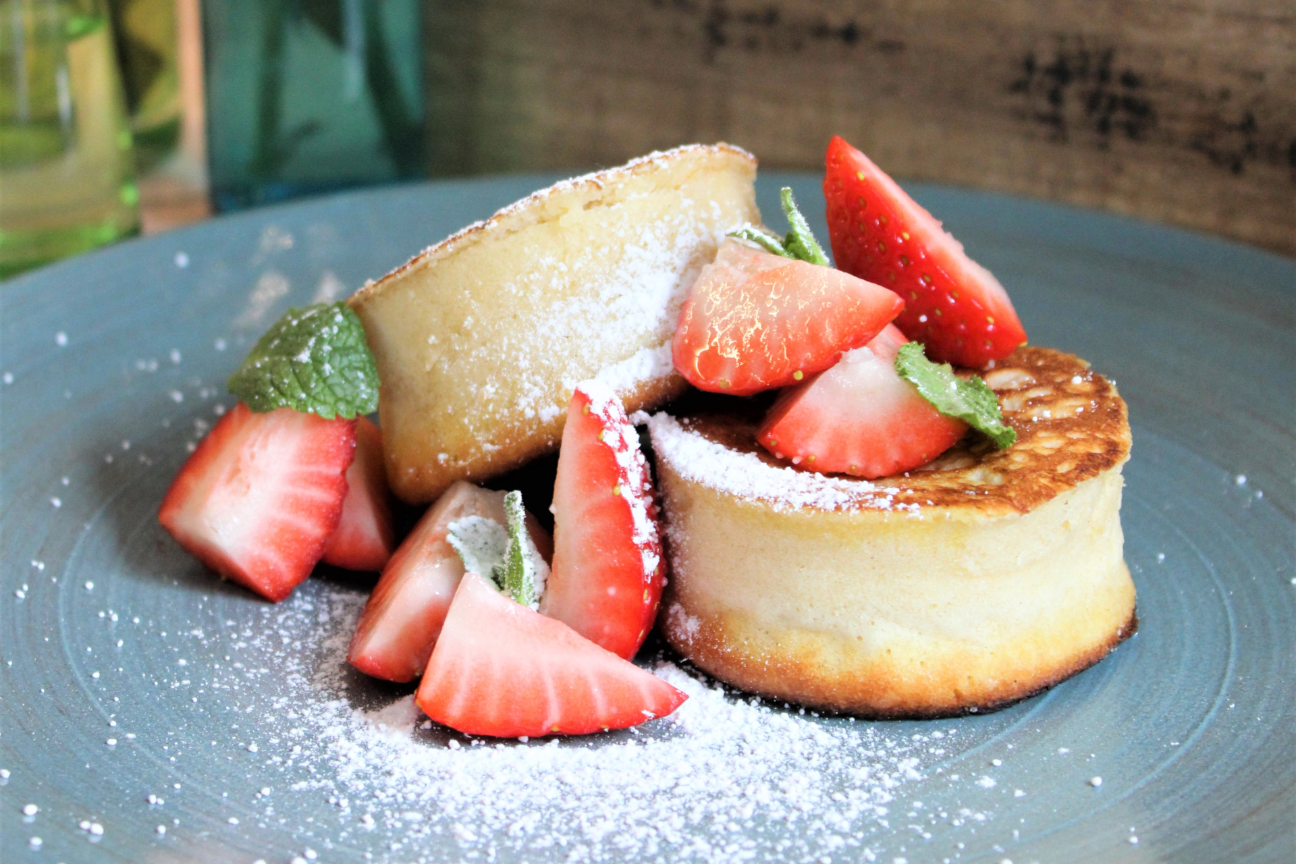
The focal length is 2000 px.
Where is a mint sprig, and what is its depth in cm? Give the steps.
Location: (311, 366)
Edge pixels: (229, 376), (372, 358)
Size in pixels = √((372 - 229)² + (376 - 358)²) = 144 px
Physical size ≈ 2.5 cm
Distance = focal length · physical size / size in pixels = 2000 · 2.5 / 144 = 34.7 cm
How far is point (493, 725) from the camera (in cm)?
31.8
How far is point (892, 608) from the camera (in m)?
0.326
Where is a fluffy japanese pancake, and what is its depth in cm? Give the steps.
Location: (906, 557)
Edge pixels: (669, 588), (1120, 526)
Size in pixels = √((1120 - 669)² + (588 - 526)²) = 455 px
Physical size ≈ 7.5 cm
Distance = focal length · physical size / size in pixels = 2000 · 7.5 / 455 = 33.0 cm
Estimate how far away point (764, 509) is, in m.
0.327
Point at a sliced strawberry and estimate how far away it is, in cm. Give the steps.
Location: (603, 526)
Edge pixels: (595, 381), (613, 653)
Size in pixels = √((613 - 595)² + (653 - 381)²) = 273 px
Physical size ≈ 4.5 cm
Distance = focal length · physical size / size in pixels = 2000 · 4.5 / 273 = 33.0 cm
